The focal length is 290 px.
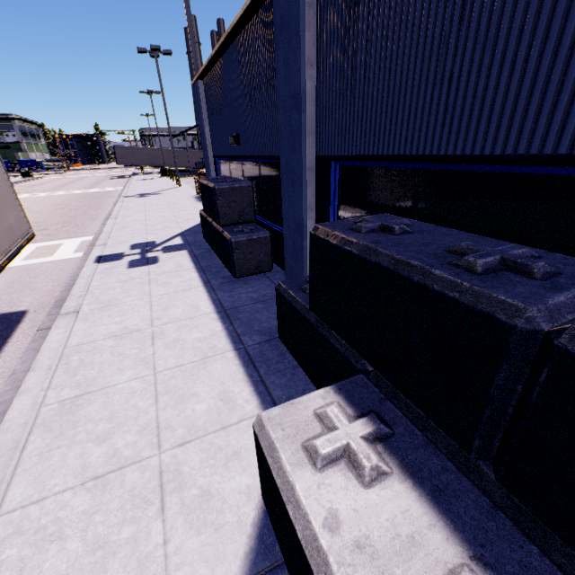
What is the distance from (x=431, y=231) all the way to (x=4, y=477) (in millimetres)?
4383

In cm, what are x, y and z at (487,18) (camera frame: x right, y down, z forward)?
(147, -197, 211)

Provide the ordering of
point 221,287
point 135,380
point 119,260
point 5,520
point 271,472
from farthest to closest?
point 119,260 → point 221,287 → point 135,380 → point 5,520 → point 271,472

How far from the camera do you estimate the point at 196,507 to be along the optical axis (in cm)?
237

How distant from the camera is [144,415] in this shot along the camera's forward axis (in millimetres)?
3227

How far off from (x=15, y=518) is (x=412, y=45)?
5361 mm

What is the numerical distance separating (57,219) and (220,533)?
18531 mm

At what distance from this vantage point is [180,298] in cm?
581

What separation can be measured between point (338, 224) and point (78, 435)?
3454 mm

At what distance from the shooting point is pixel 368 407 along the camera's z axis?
6.62 ft

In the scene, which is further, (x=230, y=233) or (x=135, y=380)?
(x=230, y=233)

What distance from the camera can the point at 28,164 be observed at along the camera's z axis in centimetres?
7538

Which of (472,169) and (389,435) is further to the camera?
(472,169)

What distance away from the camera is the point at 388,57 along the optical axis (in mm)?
2955

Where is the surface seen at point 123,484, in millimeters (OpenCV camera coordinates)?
(-1457, 1752, 2555)

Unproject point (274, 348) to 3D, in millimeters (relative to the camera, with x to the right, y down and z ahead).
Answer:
(-192, 893, 4234)

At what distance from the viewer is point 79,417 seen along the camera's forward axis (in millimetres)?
3238

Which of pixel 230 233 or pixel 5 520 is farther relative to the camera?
pixel 230 233

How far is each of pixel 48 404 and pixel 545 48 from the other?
18.4 ft

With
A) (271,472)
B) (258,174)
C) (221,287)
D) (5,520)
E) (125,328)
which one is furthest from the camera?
(258,174)

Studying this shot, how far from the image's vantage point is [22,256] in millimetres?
9680

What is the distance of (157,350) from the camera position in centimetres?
429

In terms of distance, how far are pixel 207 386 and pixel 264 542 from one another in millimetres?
1796
